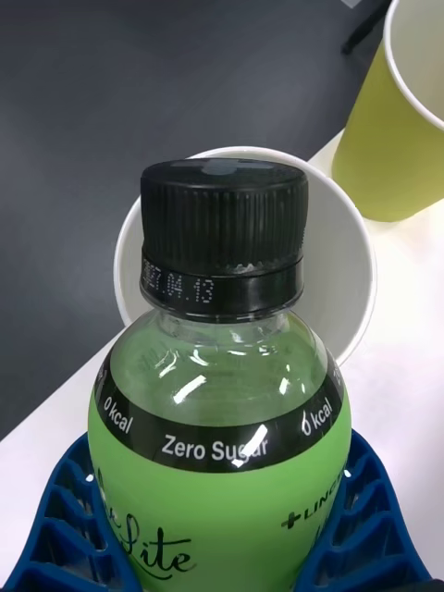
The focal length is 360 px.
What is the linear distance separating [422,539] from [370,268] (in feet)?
1.329

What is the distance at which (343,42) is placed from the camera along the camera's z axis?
1.439 m

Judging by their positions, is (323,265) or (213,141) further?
(213,141)

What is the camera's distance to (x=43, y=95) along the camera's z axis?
53.31 inches

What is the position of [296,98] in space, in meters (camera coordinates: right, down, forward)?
(0.293, -0.764, 1.383)

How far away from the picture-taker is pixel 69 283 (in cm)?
121.2

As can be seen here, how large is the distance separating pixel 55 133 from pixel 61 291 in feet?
1.972

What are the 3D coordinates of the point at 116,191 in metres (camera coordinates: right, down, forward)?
(-0.369, -0.380, 1.288)

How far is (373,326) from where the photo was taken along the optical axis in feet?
1.687

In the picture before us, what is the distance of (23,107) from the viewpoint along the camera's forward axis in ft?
4.395

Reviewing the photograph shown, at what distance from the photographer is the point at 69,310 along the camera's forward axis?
1.192 metres

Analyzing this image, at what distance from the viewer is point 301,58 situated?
1.418m

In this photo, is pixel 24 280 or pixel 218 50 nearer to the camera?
pixel 24 280

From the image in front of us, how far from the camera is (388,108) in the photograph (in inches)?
13.68

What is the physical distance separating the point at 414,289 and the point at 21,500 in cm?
59.8

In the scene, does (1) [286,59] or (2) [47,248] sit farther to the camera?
(1) [286,59]

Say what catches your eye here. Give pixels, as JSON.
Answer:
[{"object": "plastic bottle", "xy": [220, 398]}]

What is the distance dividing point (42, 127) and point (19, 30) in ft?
1.446
